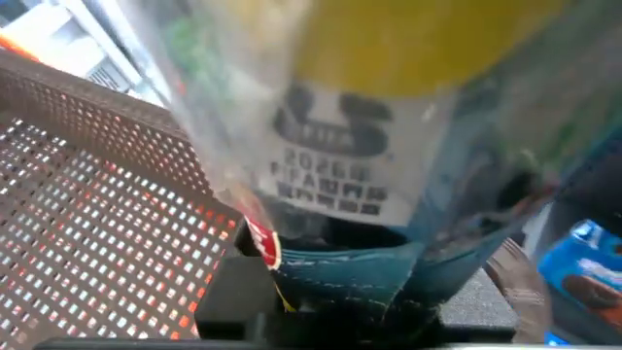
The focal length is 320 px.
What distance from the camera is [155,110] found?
0.24m

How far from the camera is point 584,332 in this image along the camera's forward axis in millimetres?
419

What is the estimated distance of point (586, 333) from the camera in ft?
1.37
